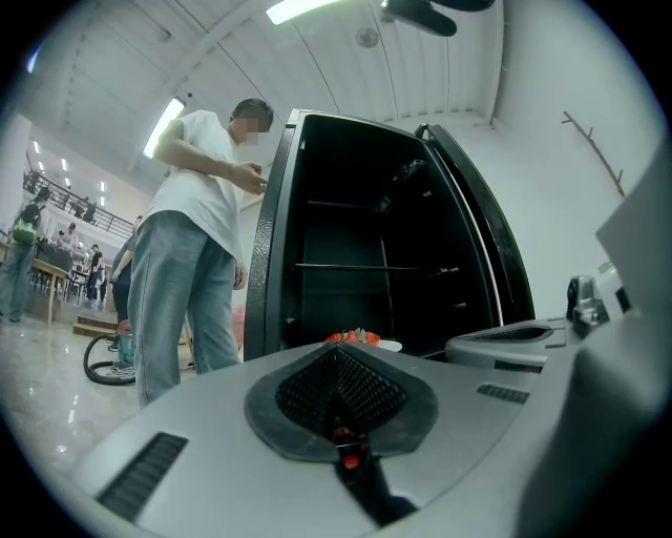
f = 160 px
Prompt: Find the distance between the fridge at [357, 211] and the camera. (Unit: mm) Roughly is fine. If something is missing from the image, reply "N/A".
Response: 578 mm.

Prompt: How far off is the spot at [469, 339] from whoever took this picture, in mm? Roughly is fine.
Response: 103 mm.

